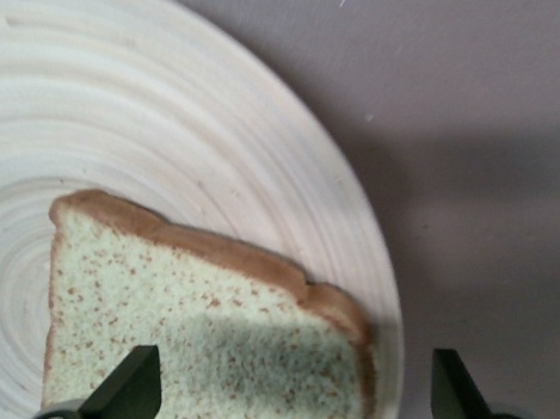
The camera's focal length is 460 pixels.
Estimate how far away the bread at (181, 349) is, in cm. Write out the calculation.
Physical span: about 13.9 cm
Endpoints: (49, 302), (366, 417)
Span in the image = sqrt((366 - 49)^2 + (417 - 302)^2) = 337 px
Distance from the camera = focal length * physical span / span in the image = 460 * 13.9 / 337 = 19.0 cm
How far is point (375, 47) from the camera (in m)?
0.190
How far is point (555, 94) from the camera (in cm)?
18.8
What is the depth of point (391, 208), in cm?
20.4
